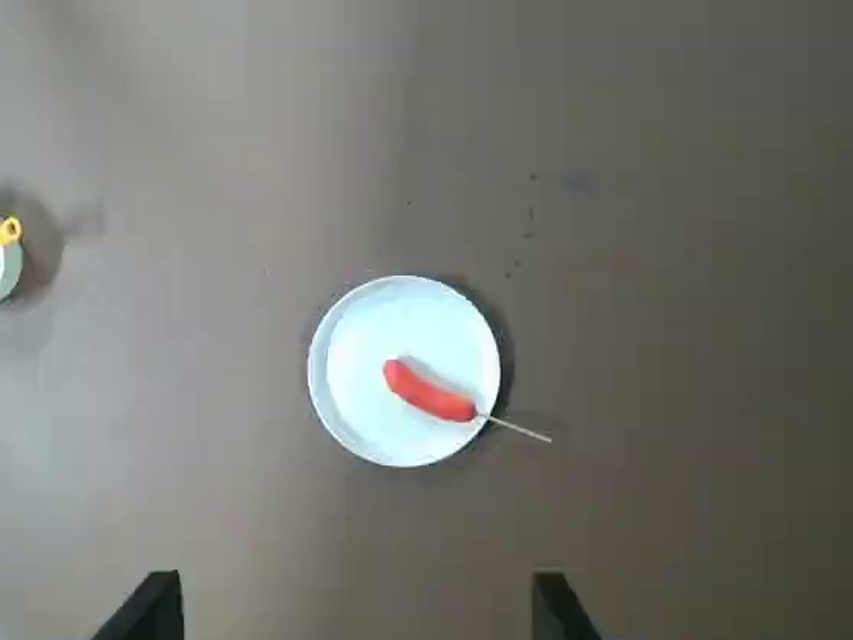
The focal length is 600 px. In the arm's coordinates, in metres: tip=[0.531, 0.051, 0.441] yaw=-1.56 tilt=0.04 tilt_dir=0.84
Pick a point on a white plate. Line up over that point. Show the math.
White plate: pixel (414, 317)
Where the gripper would land: (400, 390)
Error right in the picture: about 0.013 m
Error up in the picture: about 0.068 m
Picture right, in the arm's axes = (cos(yaw), sin(yaw)) = (cos(-1.56), sin(-1.56)) = (0.011, -1.000)
Picture up, in the arm's axes = (-sin(yaw), cos(yaw)) = (1.000, 0.011)
Move = error right * picture right + error up * picture up = 0.013 * (0.011, -1.000) + 0.068 * (1.000, 0.011) = (0.068, -0.012) m
Target = tip + move = (0.531, 0.051) + (0.068, -0.012) = (0.599, 0.039) m
Distance to move = sqrt(0.068^2 + (-0.012)^2) = 0.069 m
Lined up before the move (within 0.02 m)? 0.069 >= 0.02, so no
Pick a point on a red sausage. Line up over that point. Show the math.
Red sausage: pixel (451, 406)
Where the gripper would land: (400, 390)
Error right in the picture: about 0.047 m
Error up in the picture: about -0.016 m
Picture right, in the arm's axes = (cos(yaw), sin(yaw)) = (cos(-1.56), sin(-1.56)) = (0.011, -1.000)
Picture up, in the arm's axes = (-sin(yaw), cos(yaw)) = (1.000, 0.011)
Move = error right * picture right + error up * picture up = 0.047 * (0.011, -1.000) + (-0.016) * (1.000, 0.011) = (-0.015, -0.047) m
Target = tip + move = (0.531, 0.051) + (-0.015, -0.047) = (0.516, 0.004) m
Distance to move = sqrt((-0.015)^2 + (-0.047)^2) = 0.049 m
Lined up before the move (within 0.02 m)? 0.049 >= 0.02, so no
